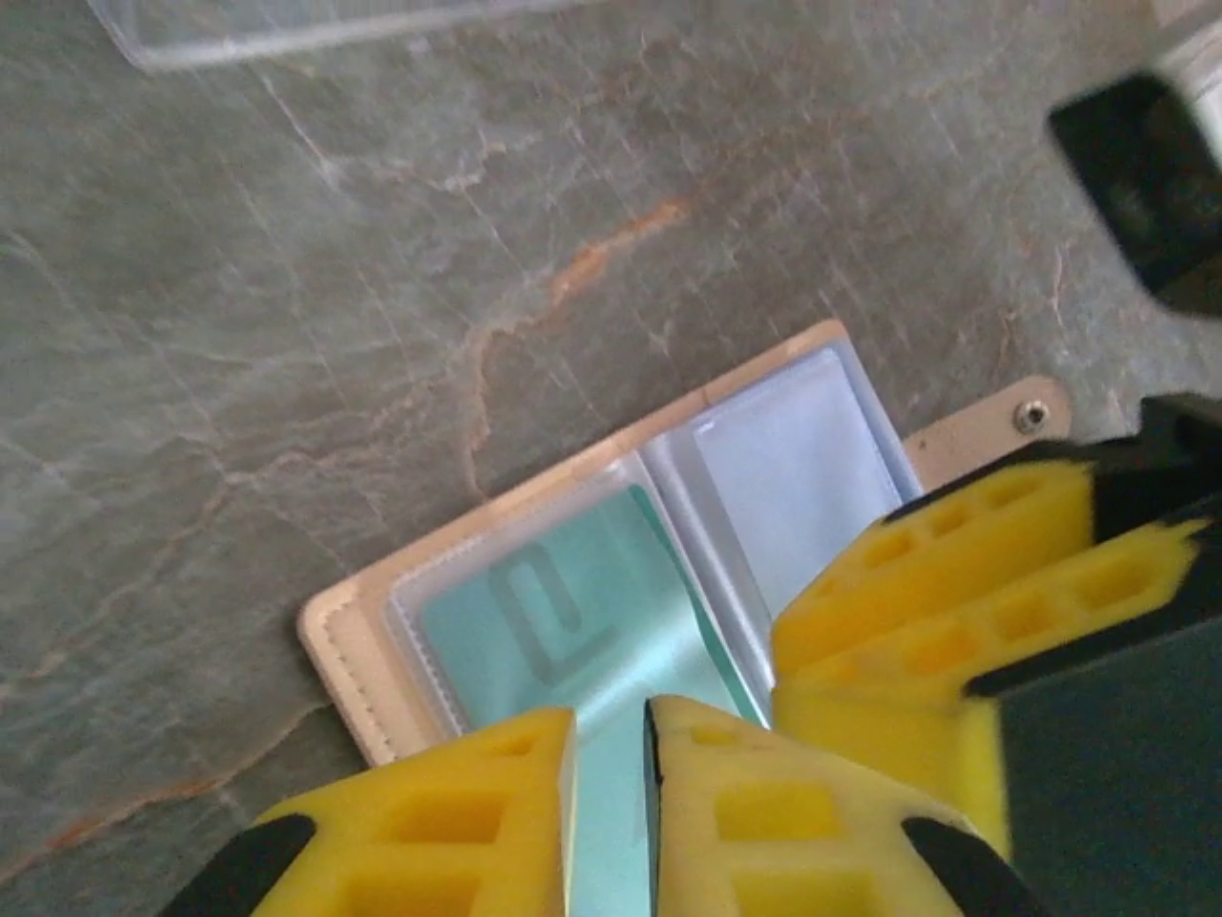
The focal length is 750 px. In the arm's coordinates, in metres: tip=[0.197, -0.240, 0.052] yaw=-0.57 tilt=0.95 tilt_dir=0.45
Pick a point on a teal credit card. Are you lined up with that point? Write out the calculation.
Teal credit card: at (587, 621)
Going straight down, the gripper lands at: (463, 730)
Offset right in the image ~ 0.024 m
Offset up in the image ~ 0.020 m
Image right, in the arm's axes = (cos(yaw), sin(yaw)) = (cos(-0.57), sin(-0.57)) = (0.842, -0.540)
Image up, in the arm's axes = (-sin(yaw), cos(yaw)) = (0.540, 0.842)
Move = offset right * image right + offset up * image up = 0.024 * (0.842, -0.540) + 0.020 * (0.540, 0.842) = (0.031, 0.004) m
Goal = tip + move = (0.197, -0.240) + (0.031, 0.004) = (0.228, -0.236) m
Distance to move = sqrt(0.031**2 + 0.004**2) = 0.031 m
Lined up (within 0.02 m)? 0.031 >= 0.02, so no
